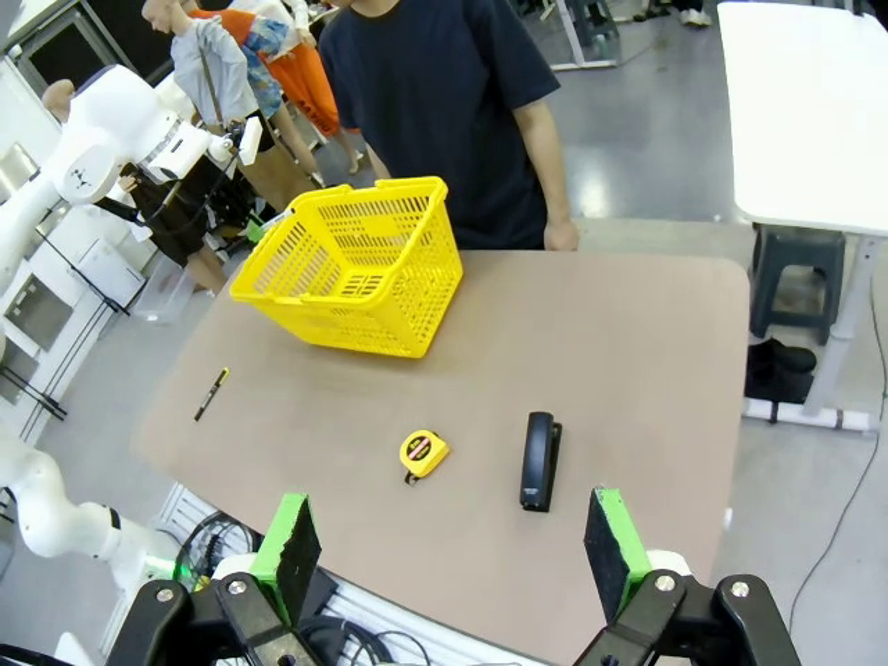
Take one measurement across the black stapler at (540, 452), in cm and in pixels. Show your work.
Actual size ~ 11.6 cm
Edges: (533, 509), (546, 413)
Apparent size = sqrt((546 - 533)**2 + (509 - 413)**2) = 97 px
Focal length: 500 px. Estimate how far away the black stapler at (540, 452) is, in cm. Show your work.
Distance from the camera = focal length * actual size / apparent size = 500 * 11.6 / 97 = 59.8 cm
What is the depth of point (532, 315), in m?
0.762
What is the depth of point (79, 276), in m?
3.257
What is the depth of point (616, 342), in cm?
67.7
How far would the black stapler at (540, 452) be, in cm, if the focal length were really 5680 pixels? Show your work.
Distance from the camera = focal length * actual size / apparent size = 5680 * 11.6 / 97 = 679.3 cm
